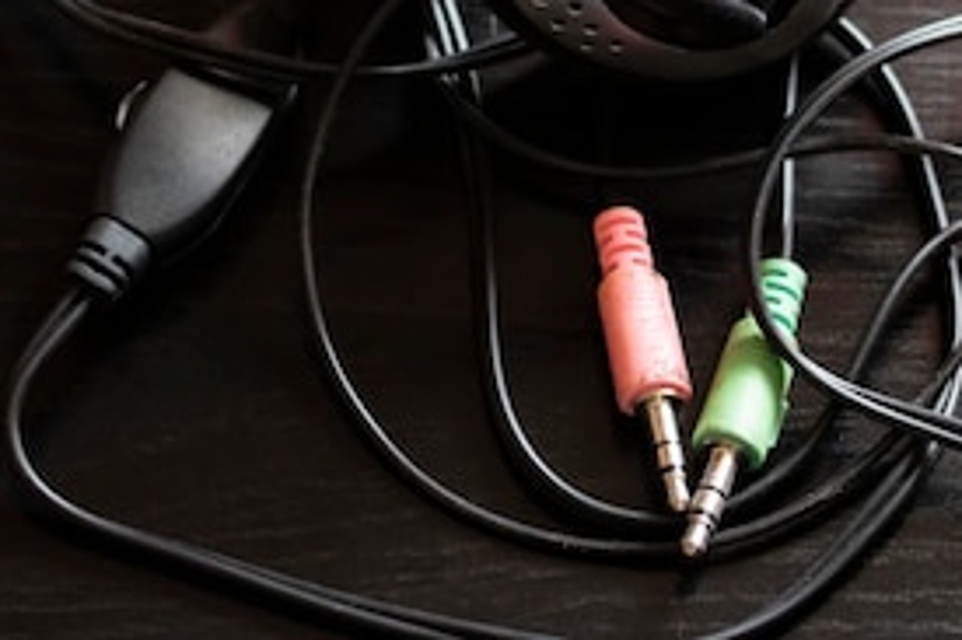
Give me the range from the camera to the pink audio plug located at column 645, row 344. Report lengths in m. Maybe 0.453m.
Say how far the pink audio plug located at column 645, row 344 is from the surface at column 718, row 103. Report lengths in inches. approx 1.8in
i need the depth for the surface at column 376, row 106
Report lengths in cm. Close to 48.8cm.
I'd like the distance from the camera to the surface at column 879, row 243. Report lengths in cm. Its depth is about 47.2cm.
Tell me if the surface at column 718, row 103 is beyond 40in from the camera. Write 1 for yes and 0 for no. 0
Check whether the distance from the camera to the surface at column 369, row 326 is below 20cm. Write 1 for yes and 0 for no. 0
